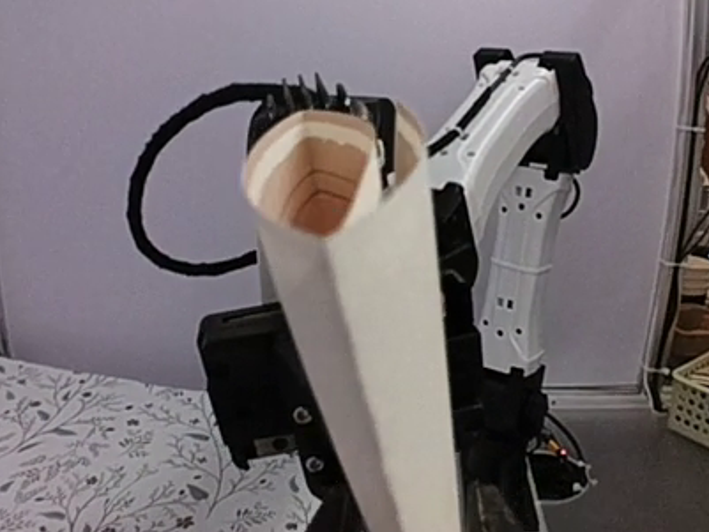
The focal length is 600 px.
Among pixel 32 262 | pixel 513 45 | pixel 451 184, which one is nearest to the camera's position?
pixel 451 184

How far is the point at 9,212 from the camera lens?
2.768 ft

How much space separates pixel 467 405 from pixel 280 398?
0.075 m

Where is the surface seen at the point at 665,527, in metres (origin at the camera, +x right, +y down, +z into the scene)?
(0.304, 0.273, 0.515)

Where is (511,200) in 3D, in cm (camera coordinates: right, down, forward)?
(14.0, -5.8, 52.2)

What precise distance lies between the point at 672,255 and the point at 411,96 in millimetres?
406

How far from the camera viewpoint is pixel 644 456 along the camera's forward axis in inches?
25.22

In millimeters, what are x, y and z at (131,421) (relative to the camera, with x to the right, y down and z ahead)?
(-282, 199, 715)

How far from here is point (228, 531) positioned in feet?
1.764

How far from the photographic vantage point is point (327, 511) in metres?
0.086

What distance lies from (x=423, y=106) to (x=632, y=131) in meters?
0.273

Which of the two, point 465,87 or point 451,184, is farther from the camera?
point 465,87

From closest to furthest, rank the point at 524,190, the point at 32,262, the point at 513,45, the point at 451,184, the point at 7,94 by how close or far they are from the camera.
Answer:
the point at 451,184 < the point at 524,190 < the point at 513,45 < the point at 7,94 < the point at 32,262

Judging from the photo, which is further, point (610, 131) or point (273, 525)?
point (610, 131)

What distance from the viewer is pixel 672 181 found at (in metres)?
0.705

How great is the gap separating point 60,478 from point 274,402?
0.505 metres

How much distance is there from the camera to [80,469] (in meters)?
0.605

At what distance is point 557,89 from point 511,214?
122 millimetres

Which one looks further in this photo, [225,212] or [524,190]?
[225,212]

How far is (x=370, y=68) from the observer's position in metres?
0.723

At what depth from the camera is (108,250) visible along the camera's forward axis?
83.5 cm

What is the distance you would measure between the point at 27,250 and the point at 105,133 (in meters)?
0.239

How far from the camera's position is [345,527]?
0.084m
